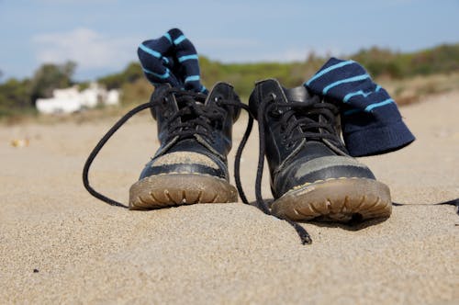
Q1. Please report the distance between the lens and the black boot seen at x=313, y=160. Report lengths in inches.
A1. approximately 29.3 in

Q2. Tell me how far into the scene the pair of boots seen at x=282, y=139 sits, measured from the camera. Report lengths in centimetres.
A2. approximately 79.2 cm

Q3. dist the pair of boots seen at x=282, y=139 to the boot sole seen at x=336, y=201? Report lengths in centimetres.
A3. approximately 12.0 cm

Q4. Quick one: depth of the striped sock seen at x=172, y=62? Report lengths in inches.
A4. approximately 35.5 in

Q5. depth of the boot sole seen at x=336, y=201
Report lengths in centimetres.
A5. approximately 69.4 cm

